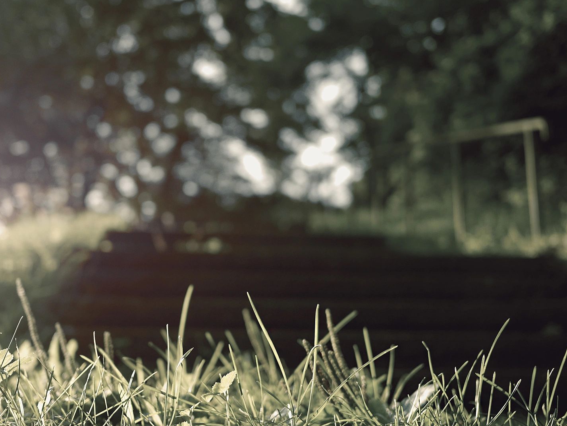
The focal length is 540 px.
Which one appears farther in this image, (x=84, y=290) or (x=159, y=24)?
(x=159, y=24)

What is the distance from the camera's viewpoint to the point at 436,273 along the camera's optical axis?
4.37 m

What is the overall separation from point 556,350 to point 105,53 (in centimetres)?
892

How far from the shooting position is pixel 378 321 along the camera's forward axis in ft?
11.4

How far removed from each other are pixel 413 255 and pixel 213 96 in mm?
7462

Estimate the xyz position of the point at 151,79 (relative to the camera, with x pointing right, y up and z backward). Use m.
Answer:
(-2.43, 2.46, -9.75)

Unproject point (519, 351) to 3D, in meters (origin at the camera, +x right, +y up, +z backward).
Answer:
(1.32, -0.78, -3.11)

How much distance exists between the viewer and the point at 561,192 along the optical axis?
593 cm

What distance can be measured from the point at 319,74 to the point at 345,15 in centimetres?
257

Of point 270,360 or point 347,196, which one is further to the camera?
point 347,196

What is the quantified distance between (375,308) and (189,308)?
1.20m

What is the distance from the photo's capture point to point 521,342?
3.12 meters

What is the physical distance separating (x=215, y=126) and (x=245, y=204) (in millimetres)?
2060

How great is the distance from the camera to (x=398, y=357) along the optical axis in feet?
10.3

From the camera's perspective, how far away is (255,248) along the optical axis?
5.23 m

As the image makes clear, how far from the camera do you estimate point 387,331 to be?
3.43 m

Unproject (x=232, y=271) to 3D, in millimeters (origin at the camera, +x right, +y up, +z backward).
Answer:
(-408, -465, -4279)

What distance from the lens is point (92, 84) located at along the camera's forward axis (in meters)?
10.1

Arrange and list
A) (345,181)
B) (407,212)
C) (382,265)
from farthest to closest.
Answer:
(345,181), (407,212), (382,265)

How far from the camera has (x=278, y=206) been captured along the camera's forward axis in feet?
38.5

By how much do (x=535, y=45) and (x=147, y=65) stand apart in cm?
627

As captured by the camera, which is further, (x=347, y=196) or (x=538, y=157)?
(x=347, y=196)

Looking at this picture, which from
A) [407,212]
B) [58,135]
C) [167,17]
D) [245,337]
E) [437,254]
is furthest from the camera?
[58,135]
